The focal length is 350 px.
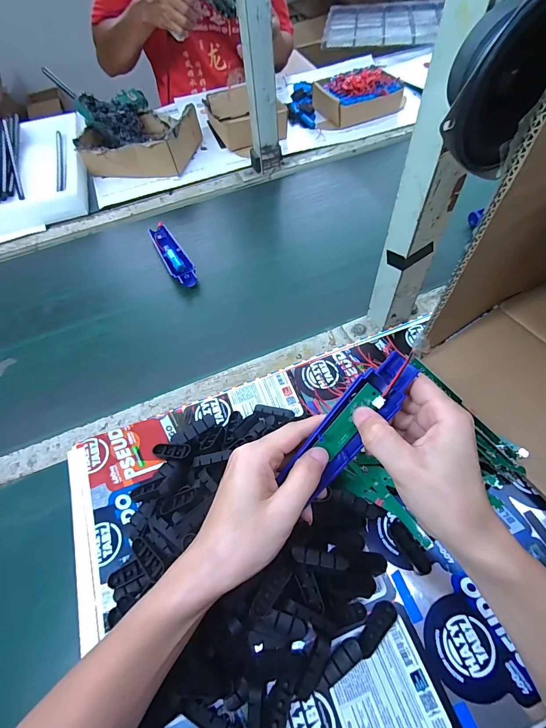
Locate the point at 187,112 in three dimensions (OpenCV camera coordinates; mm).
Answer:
(-180, -530, 740)

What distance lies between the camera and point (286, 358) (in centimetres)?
47.9

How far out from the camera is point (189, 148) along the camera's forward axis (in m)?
0.745

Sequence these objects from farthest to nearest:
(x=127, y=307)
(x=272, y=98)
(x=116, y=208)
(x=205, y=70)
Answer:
(x=205, y=70) > (x=116, y=208) > (x=272, y=98) > (x=127, y=307)

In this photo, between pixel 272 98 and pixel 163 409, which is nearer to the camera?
pixel 163 409

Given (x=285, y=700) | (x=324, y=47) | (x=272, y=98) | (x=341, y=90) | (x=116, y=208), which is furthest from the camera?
(x=324, y=47)

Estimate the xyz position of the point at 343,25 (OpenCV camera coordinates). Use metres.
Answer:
(0.276, -1.323, 1.371)

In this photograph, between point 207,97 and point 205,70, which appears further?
point 205,70

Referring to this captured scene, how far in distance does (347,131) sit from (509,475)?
2.507 ft

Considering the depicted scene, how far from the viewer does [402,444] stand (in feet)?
0.801

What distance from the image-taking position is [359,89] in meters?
0.758

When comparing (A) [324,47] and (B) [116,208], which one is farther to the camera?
(A) [324,47]

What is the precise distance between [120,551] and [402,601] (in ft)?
0.907

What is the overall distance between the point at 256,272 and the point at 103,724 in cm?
55.0

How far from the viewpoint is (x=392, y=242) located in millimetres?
390

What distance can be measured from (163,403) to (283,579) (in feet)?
0.825

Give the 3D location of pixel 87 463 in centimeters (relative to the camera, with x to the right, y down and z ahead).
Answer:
(-20.9, 11.3, 39.6)

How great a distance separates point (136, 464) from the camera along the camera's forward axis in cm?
40.1

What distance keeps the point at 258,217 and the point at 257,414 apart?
0.441 metres

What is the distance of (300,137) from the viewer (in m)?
0.785

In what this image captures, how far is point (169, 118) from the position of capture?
2.619 feet

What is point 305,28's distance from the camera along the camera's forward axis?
1.712 m

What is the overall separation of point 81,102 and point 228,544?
89.5 cm
